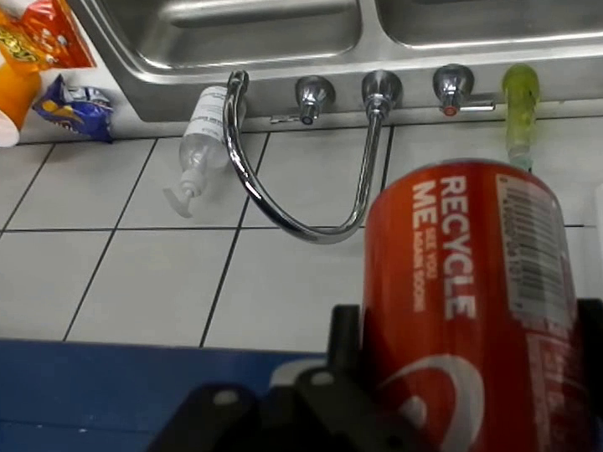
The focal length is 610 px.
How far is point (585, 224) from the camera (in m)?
0.772
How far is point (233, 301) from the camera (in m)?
0.802
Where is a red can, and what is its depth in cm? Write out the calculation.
Location: (470, 298)
Edges: (363, 333), (576, 305)
Apparent size = √((576 - 363)² + (333 - 305)²) = 215 px
Actual size ≈ 5.2 cm
Depth = focal length · actual size / apparent size = 610 · 5.2 / 215 = 14.8 cm
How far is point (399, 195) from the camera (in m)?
0.161
